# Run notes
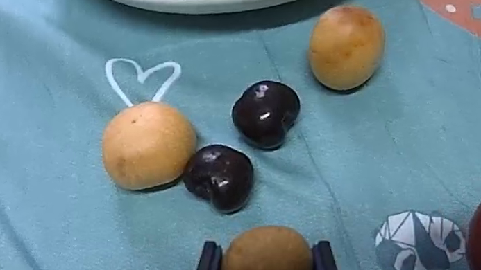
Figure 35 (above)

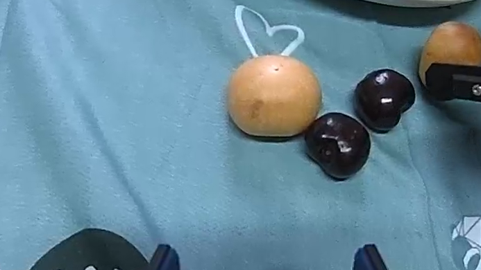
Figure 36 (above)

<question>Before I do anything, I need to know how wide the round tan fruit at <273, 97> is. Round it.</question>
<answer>Approximately 0.05 m</answer>
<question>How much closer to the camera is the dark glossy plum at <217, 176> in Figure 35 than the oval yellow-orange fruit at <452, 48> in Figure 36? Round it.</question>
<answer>0.03 m</answer>
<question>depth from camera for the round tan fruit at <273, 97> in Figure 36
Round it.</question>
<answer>Approximately 0.19 m</answer>
